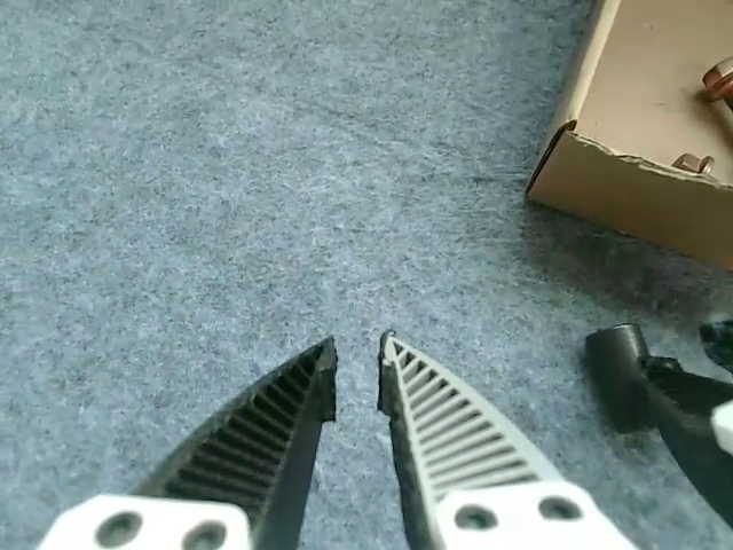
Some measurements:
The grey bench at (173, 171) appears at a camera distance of 8.8 inches.
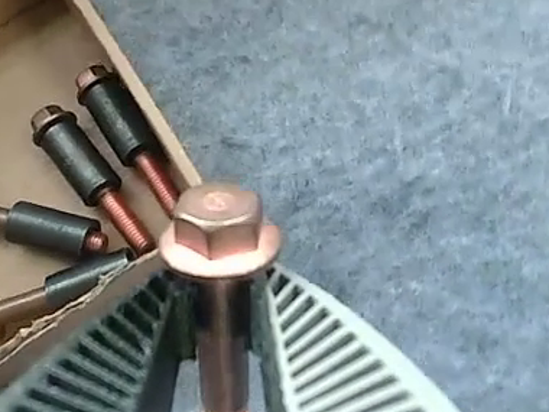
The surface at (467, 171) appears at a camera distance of 10.5 inches.
